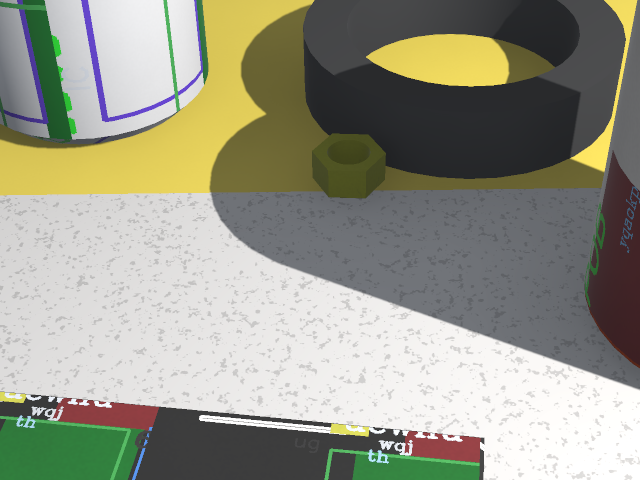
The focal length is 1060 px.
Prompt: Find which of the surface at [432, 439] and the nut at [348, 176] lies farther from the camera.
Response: Probably the nut at [348, 176].

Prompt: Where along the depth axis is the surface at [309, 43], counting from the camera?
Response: 34.2 centimeters, roughly.

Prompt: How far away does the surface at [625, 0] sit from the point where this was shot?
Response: The depth is 41.2 centimeters.

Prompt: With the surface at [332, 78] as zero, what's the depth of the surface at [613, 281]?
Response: Estimated -7.3 centimeters.

